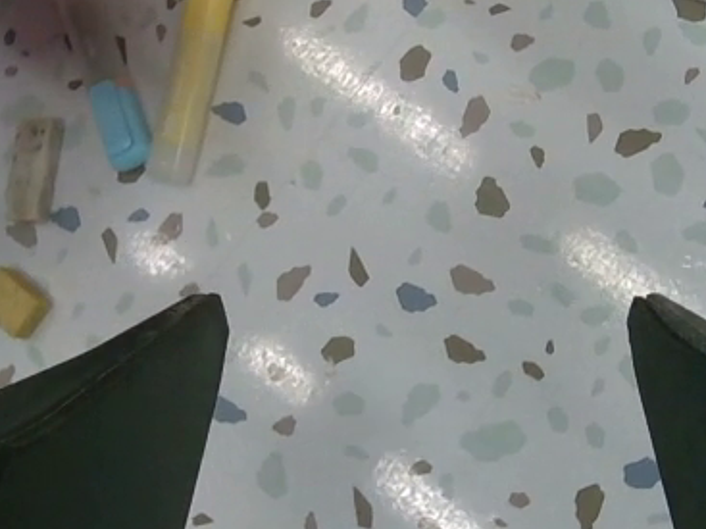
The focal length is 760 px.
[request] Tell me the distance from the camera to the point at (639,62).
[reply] 32.7 cm
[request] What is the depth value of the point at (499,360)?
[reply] 32.8 cm
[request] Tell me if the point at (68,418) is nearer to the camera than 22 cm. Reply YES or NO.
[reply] YES
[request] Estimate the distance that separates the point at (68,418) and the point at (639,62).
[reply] 30.6 cm
